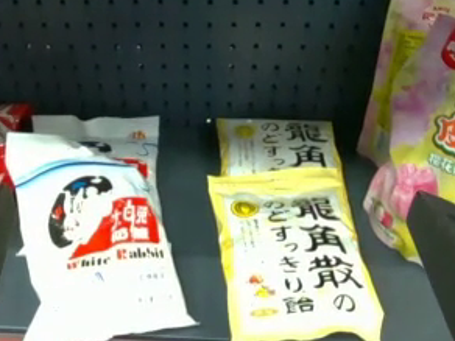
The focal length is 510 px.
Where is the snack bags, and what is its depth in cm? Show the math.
Location: (92, 229)
Opposite edges: (23, 240), (159, 217)
Span in pixels = sqrt((159 - 23)**2 + (240 - 217)**2) = 138 px
Physical span ~ 10.2 cm
Distance = focal length * physical span / span in pixels = 510 * 10.2 / 138 = 37.7 cm
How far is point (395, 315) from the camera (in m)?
0.369
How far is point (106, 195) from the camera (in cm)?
37.2
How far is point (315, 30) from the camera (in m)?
0.428
